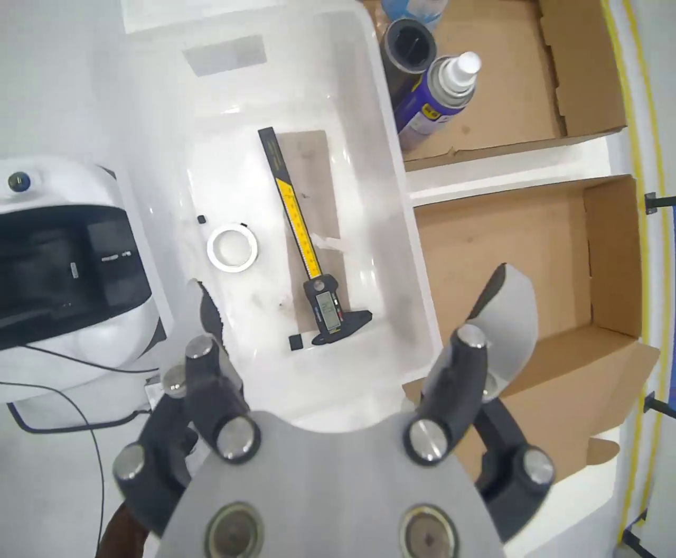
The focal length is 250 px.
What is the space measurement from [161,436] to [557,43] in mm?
524

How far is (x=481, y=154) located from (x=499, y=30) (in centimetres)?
18.6

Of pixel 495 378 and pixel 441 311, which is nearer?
pixel 495 378

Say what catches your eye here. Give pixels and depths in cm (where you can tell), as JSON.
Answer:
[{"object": "blue spray can", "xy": [441, 96], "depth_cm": 19.3}, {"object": "white ring", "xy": [232, 249]}, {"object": "black cylinder", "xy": [409, 45], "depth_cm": 21.7}, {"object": "clear plastic bin", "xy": [416, 254]}]

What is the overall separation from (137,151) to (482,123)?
36.4 cm

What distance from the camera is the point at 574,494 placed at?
39.4 centimetres

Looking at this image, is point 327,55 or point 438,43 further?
point 438,43

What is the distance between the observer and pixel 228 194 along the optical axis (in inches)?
10.15

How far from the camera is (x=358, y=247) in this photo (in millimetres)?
286

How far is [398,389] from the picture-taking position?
31.1cm

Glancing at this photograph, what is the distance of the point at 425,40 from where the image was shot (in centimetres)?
21.2

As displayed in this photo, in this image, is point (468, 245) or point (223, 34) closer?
point (223, 34)

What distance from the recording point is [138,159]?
19.0cm

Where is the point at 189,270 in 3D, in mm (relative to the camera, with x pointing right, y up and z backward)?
(-152, -1, -258)

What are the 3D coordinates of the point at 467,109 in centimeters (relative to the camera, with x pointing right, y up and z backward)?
(15.7, 19.2, -29.5)

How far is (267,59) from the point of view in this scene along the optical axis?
0.228 meters

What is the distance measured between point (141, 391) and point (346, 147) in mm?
1116

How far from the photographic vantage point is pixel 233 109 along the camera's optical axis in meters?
0.251
